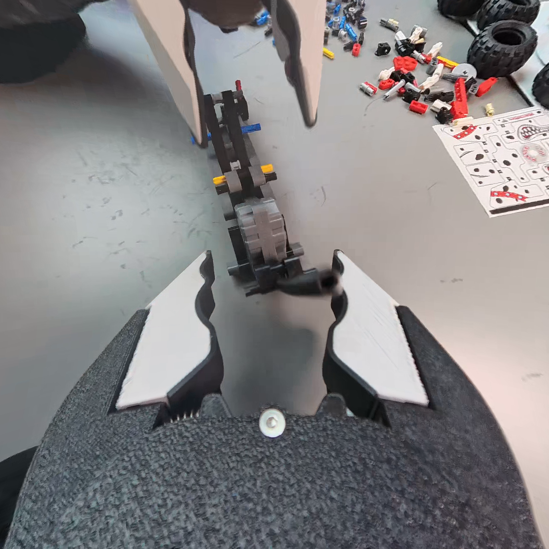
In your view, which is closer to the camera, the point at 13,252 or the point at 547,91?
the point at 13,252

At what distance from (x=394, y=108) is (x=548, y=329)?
230mm

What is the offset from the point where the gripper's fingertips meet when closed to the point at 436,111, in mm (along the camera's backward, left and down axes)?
(-77, -162, -149)

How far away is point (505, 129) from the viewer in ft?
0.737

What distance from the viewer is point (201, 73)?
0.796 ft

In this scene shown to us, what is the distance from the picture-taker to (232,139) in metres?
0.165

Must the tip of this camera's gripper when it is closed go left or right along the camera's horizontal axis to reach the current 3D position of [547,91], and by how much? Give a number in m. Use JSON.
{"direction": "right", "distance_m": 0.263}

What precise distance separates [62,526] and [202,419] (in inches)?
0.99

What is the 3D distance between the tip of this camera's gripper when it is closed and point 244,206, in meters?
0.036

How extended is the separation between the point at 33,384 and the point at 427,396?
0.212 metres

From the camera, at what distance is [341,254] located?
125mm

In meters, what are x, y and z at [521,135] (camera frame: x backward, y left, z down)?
(-0.221, -0.238, -0.133)

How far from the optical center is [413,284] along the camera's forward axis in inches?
6.78

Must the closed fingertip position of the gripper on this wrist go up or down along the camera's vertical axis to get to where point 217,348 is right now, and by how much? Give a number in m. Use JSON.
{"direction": "down", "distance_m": 0.039}

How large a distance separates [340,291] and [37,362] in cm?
19.4

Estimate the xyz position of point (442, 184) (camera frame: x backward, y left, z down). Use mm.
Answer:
(-203, -148, -80)

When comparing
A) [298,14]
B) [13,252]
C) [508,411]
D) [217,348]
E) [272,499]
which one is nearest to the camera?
[272,499]

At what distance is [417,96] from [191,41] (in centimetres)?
22.4

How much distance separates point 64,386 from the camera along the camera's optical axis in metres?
0.145

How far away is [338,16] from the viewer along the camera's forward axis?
0.282 meters

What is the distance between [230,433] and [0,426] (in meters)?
0.184

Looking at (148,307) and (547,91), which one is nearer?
(148,307)

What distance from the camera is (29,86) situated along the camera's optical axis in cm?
23.0

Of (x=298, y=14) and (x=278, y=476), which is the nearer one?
(x=278, y=476)

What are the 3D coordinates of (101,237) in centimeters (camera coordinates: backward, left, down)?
(-17.9, 13.4, -2.9)

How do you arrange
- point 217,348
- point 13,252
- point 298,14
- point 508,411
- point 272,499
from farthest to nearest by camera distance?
point 13,252
point 508,411
point 298,14
point 217,348
point 272,499

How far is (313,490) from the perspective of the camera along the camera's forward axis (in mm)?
42
